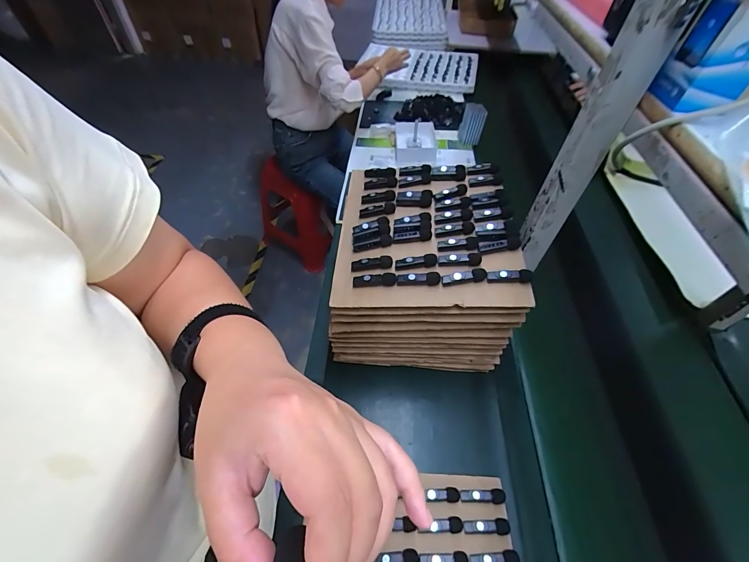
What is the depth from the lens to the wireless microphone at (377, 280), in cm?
52.2
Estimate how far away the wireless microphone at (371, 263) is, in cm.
54.3
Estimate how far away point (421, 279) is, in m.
0.50
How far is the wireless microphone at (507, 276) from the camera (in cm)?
49.8
